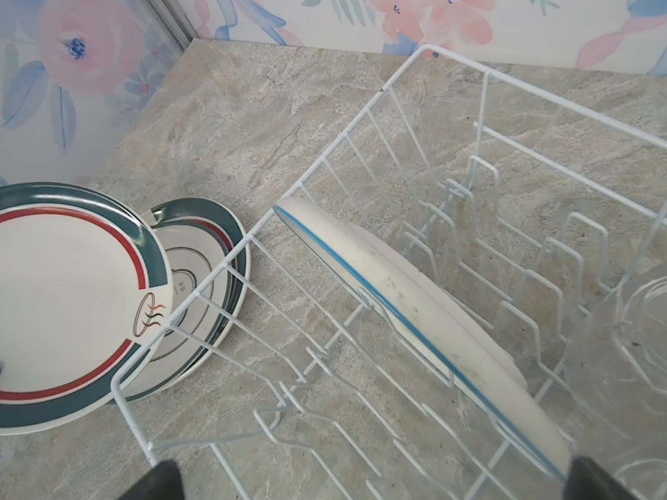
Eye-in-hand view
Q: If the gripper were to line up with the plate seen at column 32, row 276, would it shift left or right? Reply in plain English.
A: Measured against the claw, the plate seen at column 32, row 276 lies left.
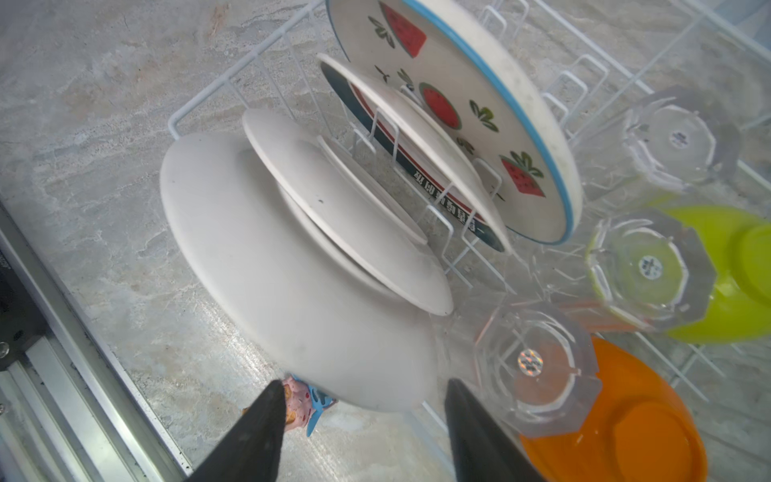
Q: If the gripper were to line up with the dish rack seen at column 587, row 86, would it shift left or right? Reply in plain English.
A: Measured against the claw, the dish rack lies right.
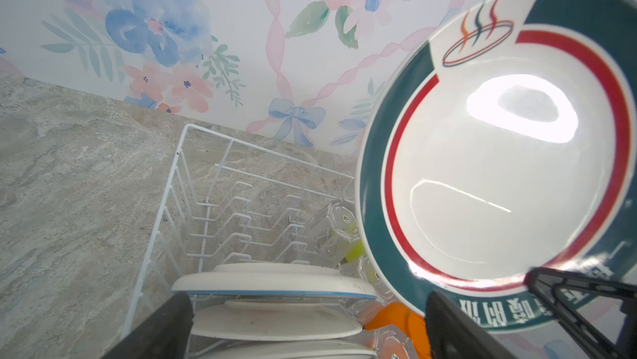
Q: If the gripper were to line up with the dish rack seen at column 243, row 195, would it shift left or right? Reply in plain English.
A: Measured against the claw, the dish rack lies left.
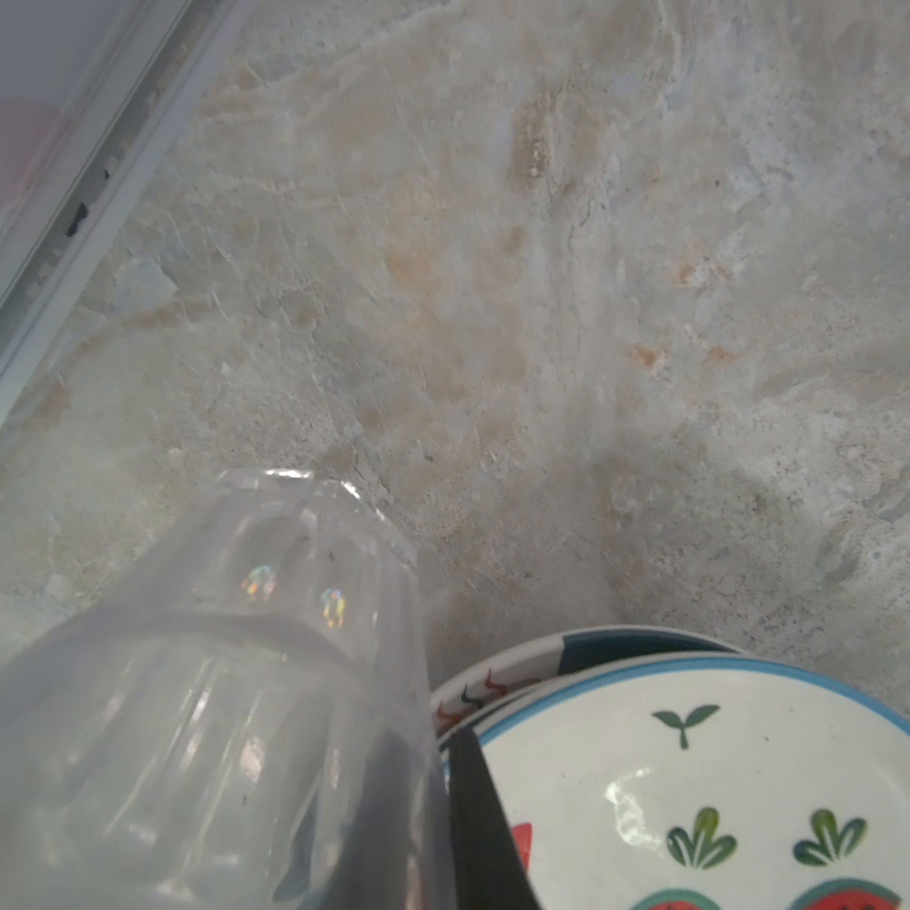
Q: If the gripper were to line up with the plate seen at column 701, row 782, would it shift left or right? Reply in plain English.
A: Measured against the claw, the plate seen at column 701, row 782 lies right.
